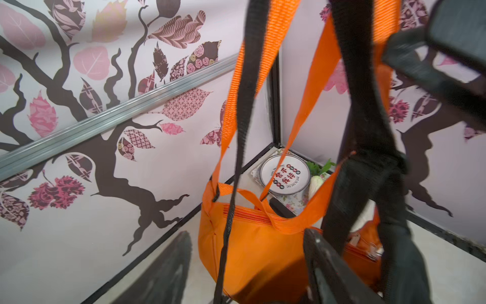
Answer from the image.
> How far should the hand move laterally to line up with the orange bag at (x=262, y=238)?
About 1.2 inches right, I think.
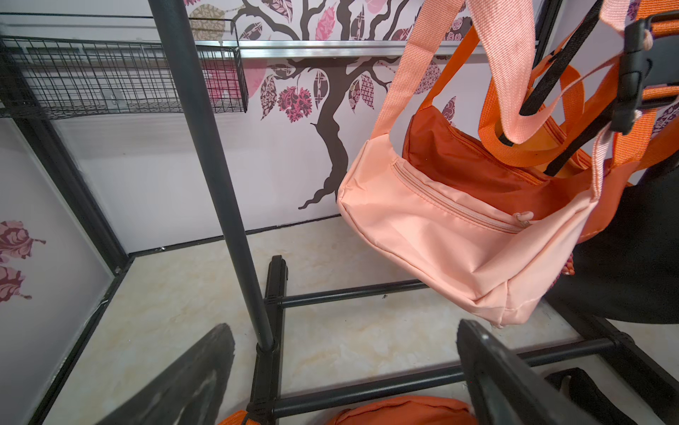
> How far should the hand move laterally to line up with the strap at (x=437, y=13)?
About 3.8 inches right, I think.
